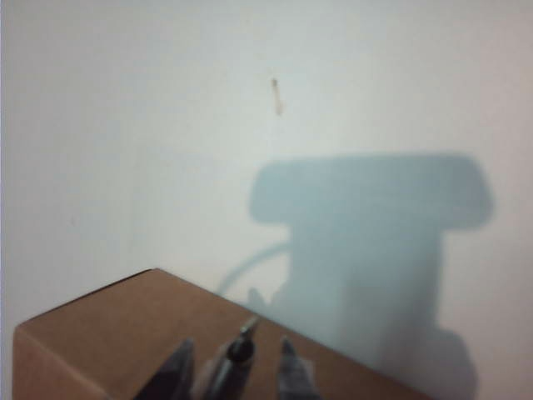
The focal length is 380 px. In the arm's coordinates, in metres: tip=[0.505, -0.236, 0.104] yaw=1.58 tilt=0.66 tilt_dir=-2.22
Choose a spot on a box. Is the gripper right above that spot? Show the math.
Box: at (98, 346)
Where the gripper would land: (333, 284)
Offset right in the picture ≈ -0.052 m
Offset up in the picture ≈ -0.013 m
Picture right, in the arm's axes = (cos(yaw), sin(yaw)) = (cos(1.58), sin(1.58)) = (-0.009, 1.000)
Picture up, in the arm's axes = (-sin(yaw), cos(yaw)) = (-1.000, -0.009)
Move = offset right * picture right + offset up * picture up = -0.052 * (-0.009, 1.000) + (-0.013) * (-1.000, -0.009) = (0.013, -0.052) m
Goal = tip + move = (0.505, -0.236) + (0.013, -0.052) = (0.518, -0.288) m
Length of the move = sqrt(0.013^2 + (-0.052)^2) = 0.054 m
Lined up (within 0.02 m)? 0.054 >= 0.02, so no
